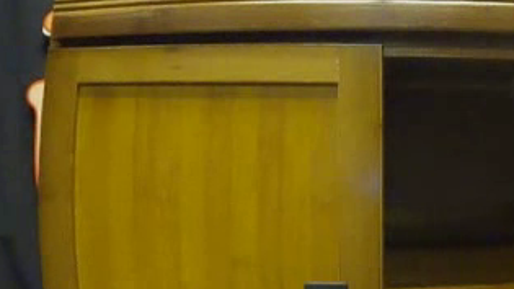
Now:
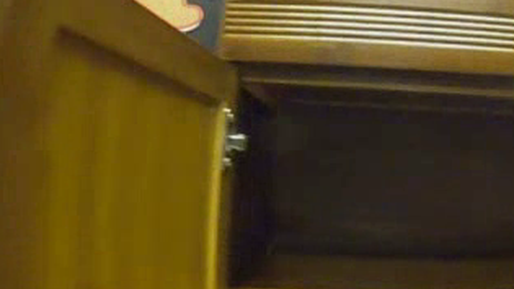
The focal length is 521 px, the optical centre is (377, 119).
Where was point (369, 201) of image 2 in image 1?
hidden
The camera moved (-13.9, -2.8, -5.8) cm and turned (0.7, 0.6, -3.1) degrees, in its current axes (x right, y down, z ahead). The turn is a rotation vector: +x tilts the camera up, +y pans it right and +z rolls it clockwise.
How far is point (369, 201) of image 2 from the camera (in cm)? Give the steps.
Match in image 1: hidden, so can't triangulate
Depth ~ 76.9 cm
